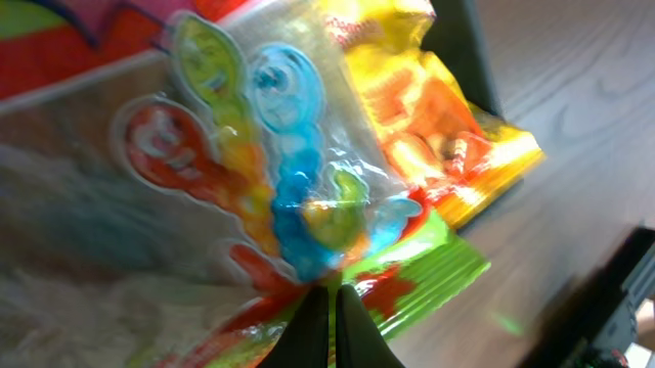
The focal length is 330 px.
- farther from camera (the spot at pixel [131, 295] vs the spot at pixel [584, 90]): spot at pixel [584, 90]
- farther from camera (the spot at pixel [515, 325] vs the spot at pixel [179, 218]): spot at pixel [515, 325]
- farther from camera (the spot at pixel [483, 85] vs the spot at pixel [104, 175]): spot at pixel [483, 85]
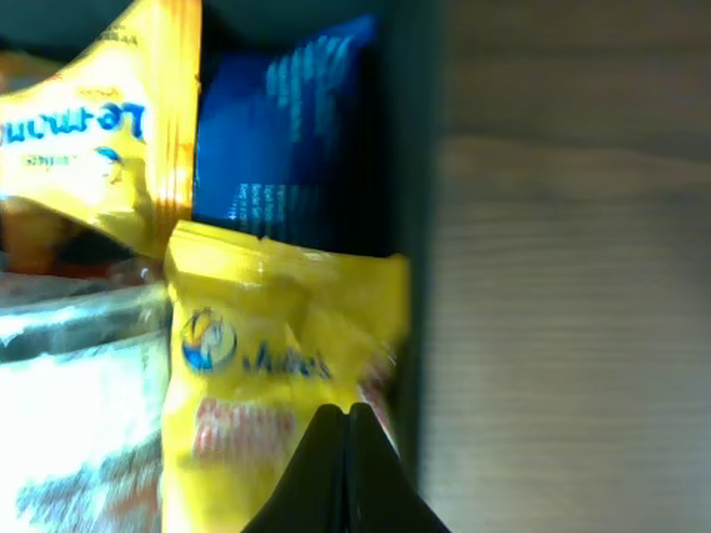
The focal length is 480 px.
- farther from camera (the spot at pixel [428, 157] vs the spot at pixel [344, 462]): spot at pixel [428, 157]
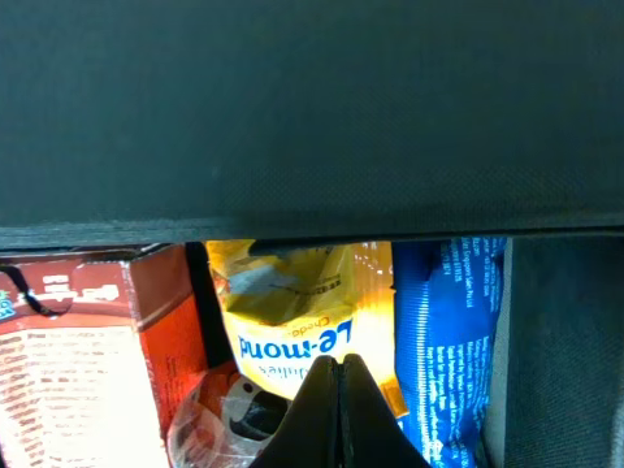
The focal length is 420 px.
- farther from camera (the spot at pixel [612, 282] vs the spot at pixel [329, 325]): spot at pixel [329, 325]
